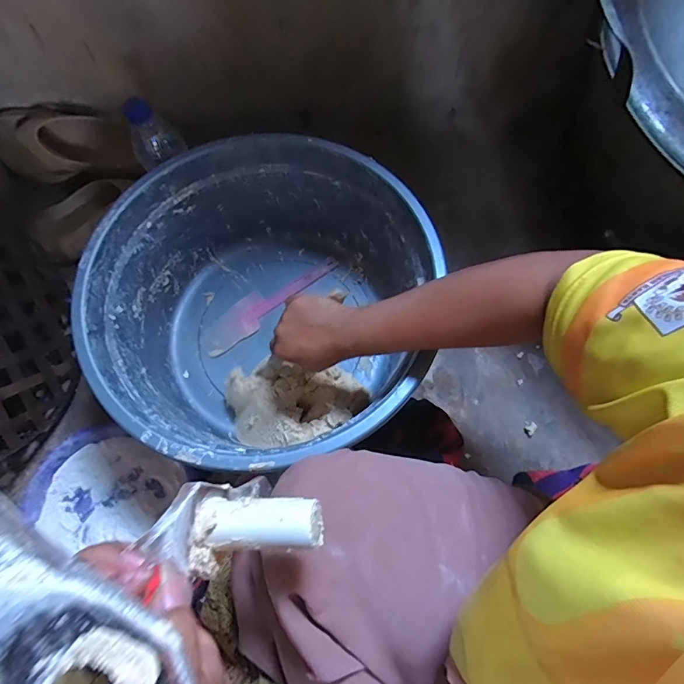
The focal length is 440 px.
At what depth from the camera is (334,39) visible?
0.630 metres

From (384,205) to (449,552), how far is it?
0.406 metres

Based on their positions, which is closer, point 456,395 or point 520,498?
point 520,498

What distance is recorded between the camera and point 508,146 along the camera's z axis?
727mm

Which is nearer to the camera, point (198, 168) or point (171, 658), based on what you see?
point (171, 658)

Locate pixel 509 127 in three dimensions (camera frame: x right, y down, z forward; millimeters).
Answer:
(271, -346, 708)

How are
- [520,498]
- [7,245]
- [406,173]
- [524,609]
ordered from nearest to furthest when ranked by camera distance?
[524,609] → [520,498] → [7,245] → [406,173]

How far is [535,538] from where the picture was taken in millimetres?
257

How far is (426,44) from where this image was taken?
2.098 ft

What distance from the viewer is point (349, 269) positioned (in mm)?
690

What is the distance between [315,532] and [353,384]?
0.980ft

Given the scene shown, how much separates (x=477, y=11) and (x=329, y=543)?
693mm

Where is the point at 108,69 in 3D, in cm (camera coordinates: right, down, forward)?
(-34.8, -40.7, 65.3)

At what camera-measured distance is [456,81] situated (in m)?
0.686

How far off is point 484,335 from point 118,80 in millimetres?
675

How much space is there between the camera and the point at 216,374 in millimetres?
641

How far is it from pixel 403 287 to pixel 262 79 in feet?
1.304

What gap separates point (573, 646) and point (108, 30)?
31.33 inches

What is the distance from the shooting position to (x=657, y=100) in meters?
0.373

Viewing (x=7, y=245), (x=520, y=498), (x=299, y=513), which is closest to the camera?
(x=299, y=513)

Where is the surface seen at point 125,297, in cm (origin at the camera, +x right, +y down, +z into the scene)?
(-27.6, -5.6, 56.0)

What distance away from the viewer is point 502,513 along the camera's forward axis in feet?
1.364

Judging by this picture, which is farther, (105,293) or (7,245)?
(7,245)
